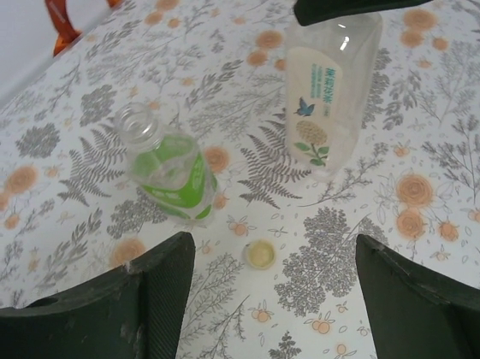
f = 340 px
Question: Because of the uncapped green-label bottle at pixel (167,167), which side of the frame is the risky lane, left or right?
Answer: Left.

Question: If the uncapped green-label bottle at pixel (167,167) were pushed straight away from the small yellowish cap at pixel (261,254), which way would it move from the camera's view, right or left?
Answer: Left.

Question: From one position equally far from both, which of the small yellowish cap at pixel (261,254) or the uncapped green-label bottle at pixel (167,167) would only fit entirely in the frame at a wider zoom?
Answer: The uncapped green-label bottle.

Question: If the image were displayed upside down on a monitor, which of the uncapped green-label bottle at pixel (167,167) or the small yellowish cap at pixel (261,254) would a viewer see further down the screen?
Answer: The uncapped green-label bottle.

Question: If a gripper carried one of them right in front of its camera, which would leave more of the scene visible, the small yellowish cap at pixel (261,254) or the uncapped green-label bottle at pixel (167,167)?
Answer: The small yellowish cap.

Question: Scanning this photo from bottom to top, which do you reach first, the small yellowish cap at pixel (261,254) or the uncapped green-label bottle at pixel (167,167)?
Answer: The small yellowish cap.

